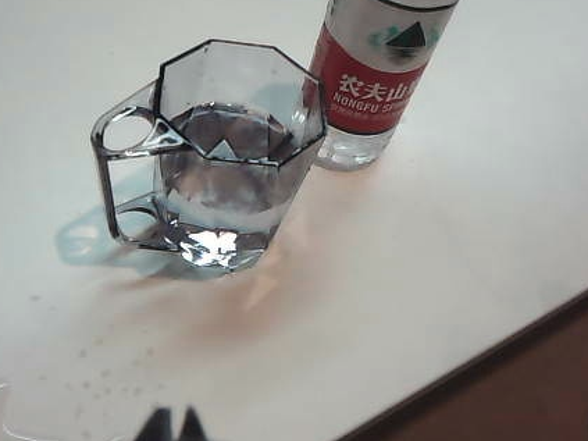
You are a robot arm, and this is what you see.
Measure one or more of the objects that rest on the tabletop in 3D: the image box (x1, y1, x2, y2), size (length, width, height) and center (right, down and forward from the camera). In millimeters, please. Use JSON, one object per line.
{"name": "clear glass mug", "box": [90, 40, 327, 270], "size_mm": [103, 69, 100], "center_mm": [-48, -29, 319]}

